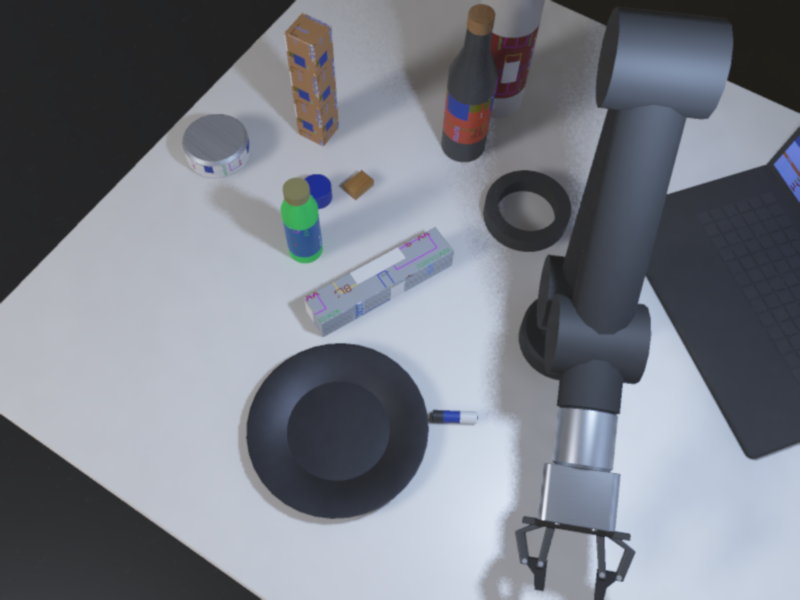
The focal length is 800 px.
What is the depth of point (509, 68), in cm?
102.8
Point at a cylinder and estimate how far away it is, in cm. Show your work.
Location: (320, 189)
Endpoints: (314, 174), (327, 205)
Apparent span = √((327 − 314)² + (205 − 174)²) = 34 px
Real span ≈ 4.4 cm
Depth = focal length × real span ÷ apparent span = 800 × 4.4 ÷ 34 = 103.5 cm
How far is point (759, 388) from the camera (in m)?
0.93
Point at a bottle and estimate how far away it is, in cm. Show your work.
Location: (301, 221)
Endpoints: (283, 223), (318, 217)
Apparent span = √((318 − 283)² + (223 − 217)²) = 36 px
Real span ≈ 4.1 cm
Depth = focal length × real span ÷ apparent span = 800 × 4.1 ÷ 36 = 91.1 cm
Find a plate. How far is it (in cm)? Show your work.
Location: (337, 430)
Endpoints: (246, 431), (428, 431)
Apparent span = 428 − 246 = 182 px
Real span ≈ 20.2 cm
Depth = focal length × real span ÷ apparent span = 800 × 20.2 ÷ 182 = 88.8 cm
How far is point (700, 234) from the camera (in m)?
1.02
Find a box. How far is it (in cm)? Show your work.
Location: (379, 281)
Endpoints: (311, 318), (447, 243)
Apparent span = √((447 − 311)² + (318 − 243)²) = 155 px
Real span ≈ 18.9 cm
Depth = focal length × real span ÷ apparent span = 800 × 18.9 ÷ 155 = 97.5 cm
